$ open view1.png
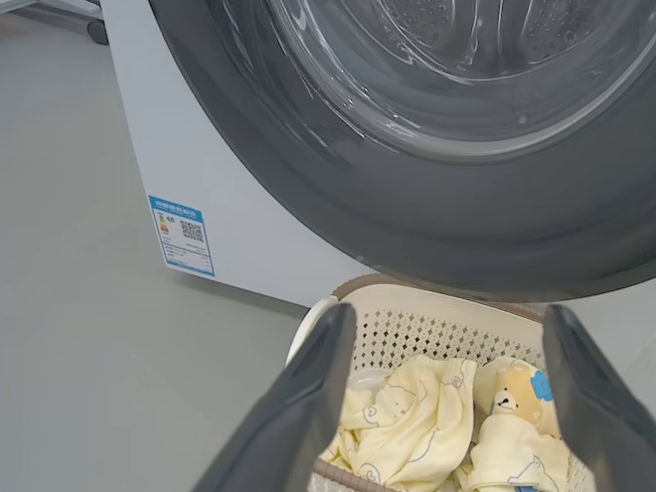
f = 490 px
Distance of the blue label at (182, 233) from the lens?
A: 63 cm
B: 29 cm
A
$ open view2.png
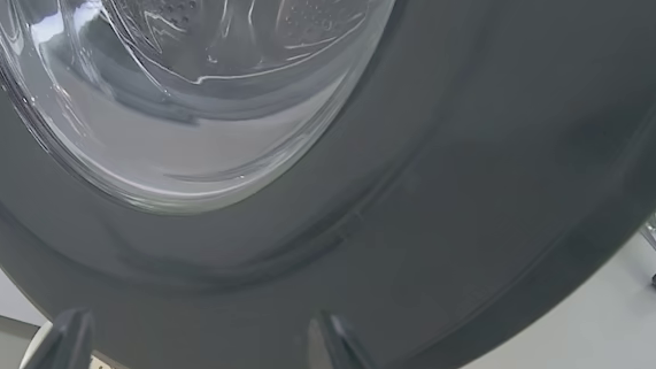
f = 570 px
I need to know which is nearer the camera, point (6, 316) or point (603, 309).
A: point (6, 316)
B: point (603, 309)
A
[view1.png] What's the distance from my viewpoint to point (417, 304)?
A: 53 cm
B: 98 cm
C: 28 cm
A
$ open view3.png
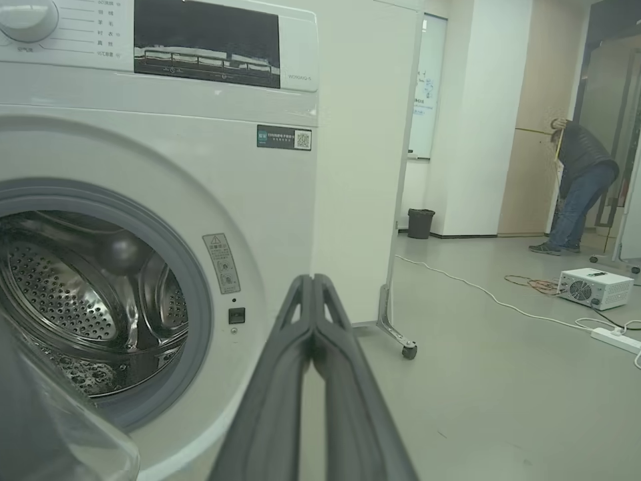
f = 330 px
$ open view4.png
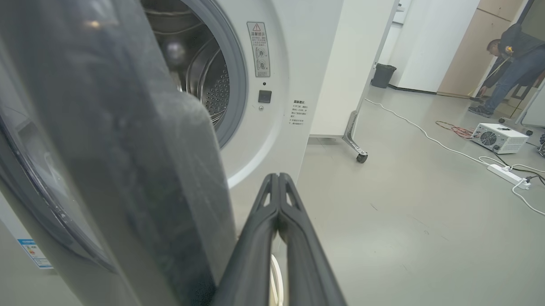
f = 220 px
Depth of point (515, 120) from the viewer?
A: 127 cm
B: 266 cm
B
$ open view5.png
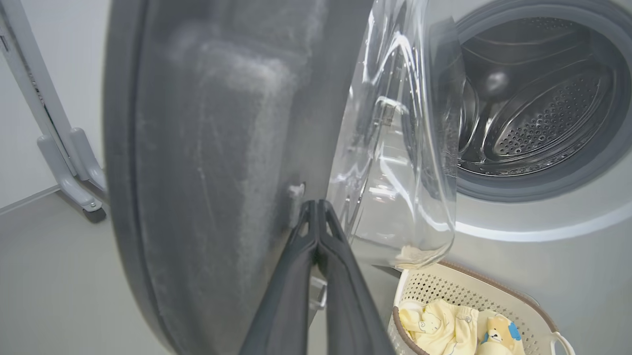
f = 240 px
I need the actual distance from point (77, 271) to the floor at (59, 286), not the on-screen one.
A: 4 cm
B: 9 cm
A
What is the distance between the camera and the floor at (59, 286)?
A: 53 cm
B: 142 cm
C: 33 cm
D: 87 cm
A
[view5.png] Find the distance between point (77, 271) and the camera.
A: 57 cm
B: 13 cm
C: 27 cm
A
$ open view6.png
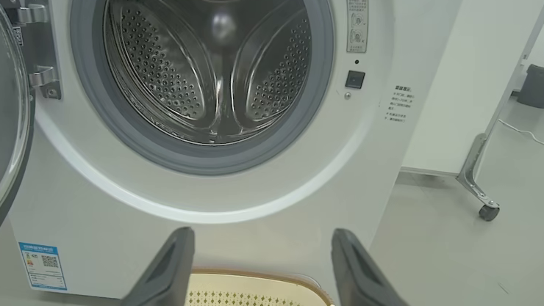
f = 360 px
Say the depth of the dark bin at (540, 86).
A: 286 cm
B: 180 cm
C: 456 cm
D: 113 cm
A
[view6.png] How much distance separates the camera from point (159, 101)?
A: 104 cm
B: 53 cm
B
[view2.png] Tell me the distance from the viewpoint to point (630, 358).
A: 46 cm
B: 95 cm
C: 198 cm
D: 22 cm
B
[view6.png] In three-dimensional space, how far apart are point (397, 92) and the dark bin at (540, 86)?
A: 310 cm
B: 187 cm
A
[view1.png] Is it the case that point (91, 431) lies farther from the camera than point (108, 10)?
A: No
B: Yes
B
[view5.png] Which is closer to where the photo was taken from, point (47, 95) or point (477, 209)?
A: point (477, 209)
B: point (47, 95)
A
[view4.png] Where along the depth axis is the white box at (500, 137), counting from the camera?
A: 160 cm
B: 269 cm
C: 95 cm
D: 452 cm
A
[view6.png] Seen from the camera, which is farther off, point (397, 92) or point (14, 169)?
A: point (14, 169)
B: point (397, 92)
B
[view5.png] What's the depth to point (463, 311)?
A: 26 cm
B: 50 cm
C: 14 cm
B
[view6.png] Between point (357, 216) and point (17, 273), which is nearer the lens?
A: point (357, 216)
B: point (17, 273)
A
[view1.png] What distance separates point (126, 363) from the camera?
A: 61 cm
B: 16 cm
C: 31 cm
A
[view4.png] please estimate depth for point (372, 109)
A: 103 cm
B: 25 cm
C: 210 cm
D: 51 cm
C
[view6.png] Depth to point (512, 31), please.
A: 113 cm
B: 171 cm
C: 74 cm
A
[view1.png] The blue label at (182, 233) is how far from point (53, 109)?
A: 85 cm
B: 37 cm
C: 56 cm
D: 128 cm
C
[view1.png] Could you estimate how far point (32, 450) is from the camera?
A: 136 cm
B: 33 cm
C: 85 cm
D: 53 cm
D
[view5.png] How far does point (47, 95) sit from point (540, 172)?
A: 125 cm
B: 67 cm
A
